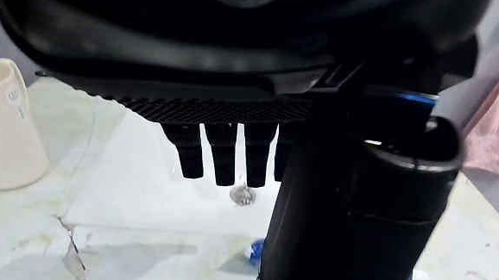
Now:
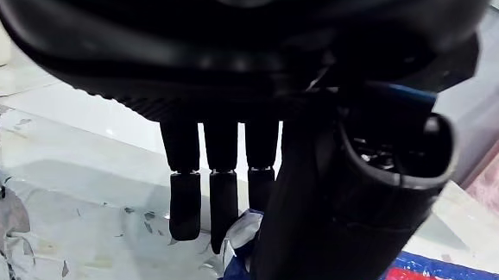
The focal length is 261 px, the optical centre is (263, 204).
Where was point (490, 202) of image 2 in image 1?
[488, 147]
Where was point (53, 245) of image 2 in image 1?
out of view
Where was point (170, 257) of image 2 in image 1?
out of view
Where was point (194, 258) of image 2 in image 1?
out of view
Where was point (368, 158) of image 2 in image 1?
on the gripper
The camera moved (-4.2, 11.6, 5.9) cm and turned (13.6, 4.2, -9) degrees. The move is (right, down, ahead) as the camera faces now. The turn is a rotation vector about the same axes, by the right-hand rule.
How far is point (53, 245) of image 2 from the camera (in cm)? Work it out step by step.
Same point in image 1: out of view, so can't triangulate
Estimated depth: about 15.0 cm
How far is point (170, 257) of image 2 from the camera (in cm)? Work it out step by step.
Same point in image 1: out of view, so can't triangulate
Estimated depth: about 15.5 cm
